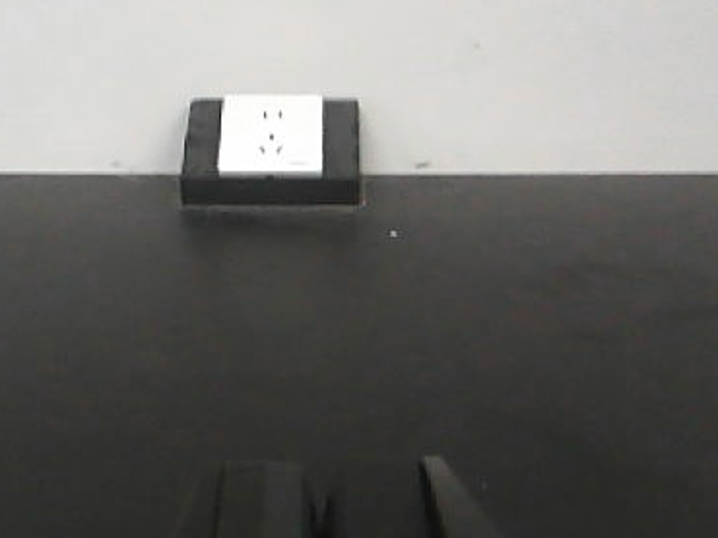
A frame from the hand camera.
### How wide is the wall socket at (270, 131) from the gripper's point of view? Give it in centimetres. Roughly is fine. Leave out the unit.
9

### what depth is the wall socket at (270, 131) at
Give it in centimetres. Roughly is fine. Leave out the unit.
79

